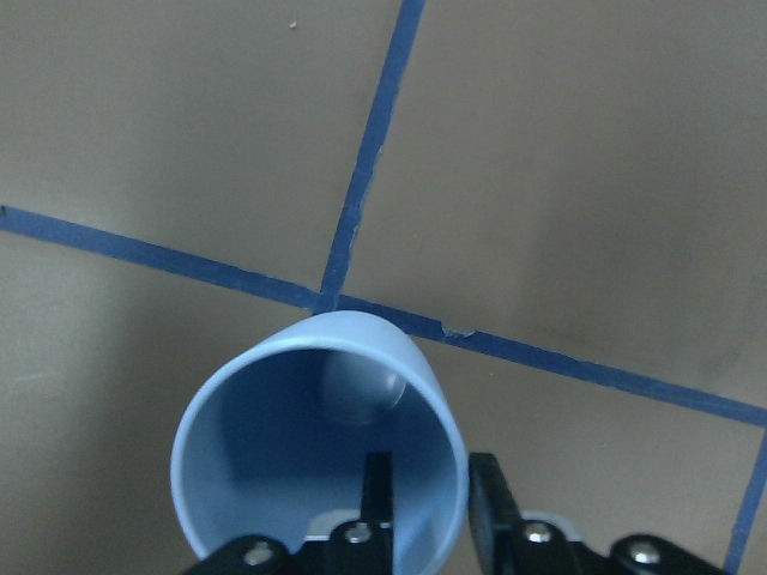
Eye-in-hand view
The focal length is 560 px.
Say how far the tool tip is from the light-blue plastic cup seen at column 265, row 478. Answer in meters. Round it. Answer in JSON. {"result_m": 0.05}
